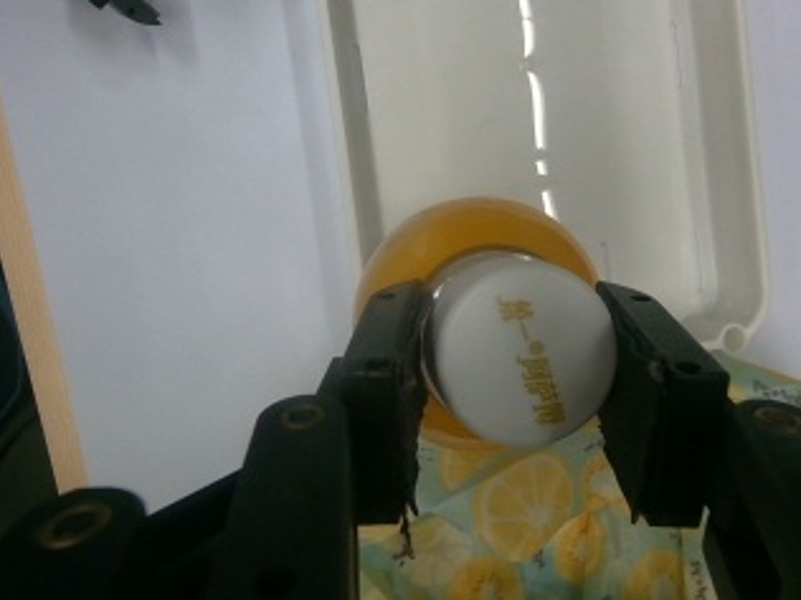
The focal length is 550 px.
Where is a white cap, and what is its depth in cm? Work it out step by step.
Pixel: (523, 350)
Edges: (520, 256), (520, 444)
Span in the image = 444 - 256 = 188 px
Real span ≈ 3.1 cm
Distance = focal length * real span / span in the image = 550 * 3.1 / 188 = 9.1 cm
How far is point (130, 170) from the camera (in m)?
0.26
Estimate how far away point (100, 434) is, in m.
0.27
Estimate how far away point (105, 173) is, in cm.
25.9
